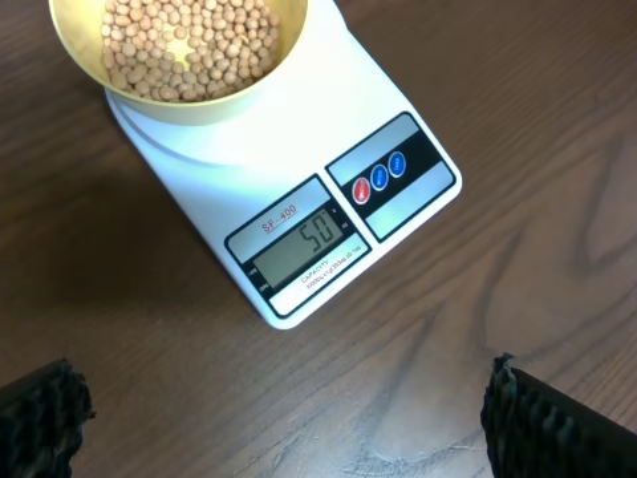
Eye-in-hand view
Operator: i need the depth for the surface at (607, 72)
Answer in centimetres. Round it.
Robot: 34 cm.
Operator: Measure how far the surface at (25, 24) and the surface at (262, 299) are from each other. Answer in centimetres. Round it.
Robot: 23 cm.
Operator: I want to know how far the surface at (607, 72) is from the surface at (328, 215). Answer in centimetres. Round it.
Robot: 26 cm.
